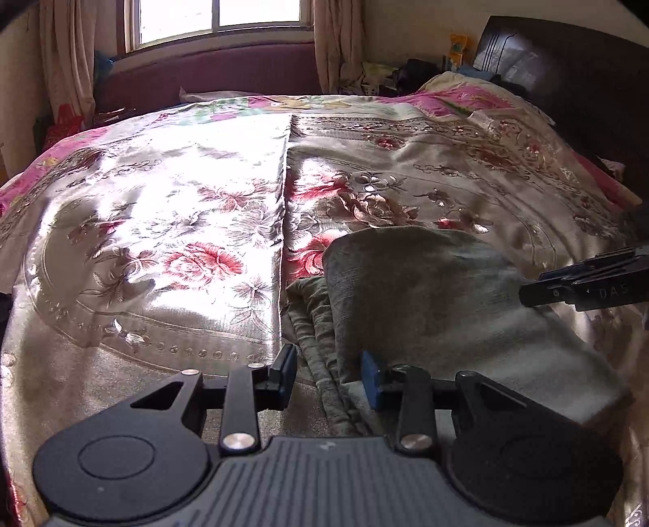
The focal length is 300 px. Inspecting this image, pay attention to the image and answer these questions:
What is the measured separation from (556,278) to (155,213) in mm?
421

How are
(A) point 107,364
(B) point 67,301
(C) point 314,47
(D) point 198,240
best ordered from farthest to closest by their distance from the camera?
(C) point 314,47 → (D) point 198,240 → (B) point 67,301 → (A) point 107,364

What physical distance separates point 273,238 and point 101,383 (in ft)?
0.694

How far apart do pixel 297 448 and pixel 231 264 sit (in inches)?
8.94

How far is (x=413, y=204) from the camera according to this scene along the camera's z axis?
1.252 ft

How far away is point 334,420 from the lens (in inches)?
5.78

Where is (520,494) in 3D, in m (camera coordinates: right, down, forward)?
(0.036, 0.040, 0.037)

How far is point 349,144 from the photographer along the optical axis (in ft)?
1.851

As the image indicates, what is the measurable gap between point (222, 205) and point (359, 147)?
1.094 feet

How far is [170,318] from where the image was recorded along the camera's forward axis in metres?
0.195

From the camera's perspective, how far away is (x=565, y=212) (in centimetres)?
41.6

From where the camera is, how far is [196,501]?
40 mm

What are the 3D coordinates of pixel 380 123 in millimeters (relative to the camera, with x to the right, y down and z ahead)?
(139, -410, 700)

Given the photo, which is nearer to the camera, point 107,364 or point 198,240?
point 107,364

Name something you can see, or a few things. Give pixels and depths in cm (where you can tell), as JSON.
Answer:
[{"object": "long maroon padded ledge", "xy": [210, 69], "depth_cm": 158.8}, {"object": "dark wooden headboard", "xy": [567, 69]}]

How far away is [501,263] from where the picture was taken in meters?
0.229

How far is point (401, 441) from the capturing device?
6.1 centimetres

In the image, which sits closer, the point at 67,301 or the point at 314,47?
the point at 67,301
